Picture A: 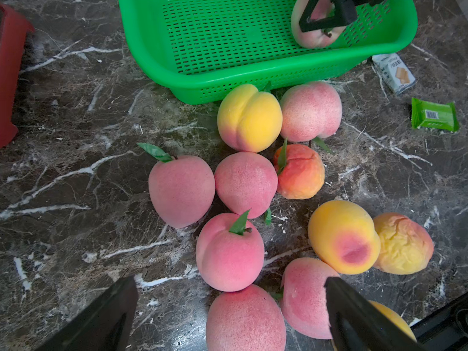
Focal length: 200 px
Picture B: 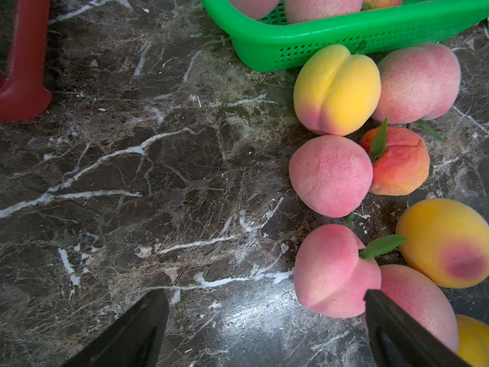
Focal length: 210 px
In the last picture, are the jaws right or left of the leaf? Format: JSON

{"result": "left"}

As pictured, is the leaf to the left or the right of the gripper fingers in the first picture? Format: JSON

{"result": "left"}

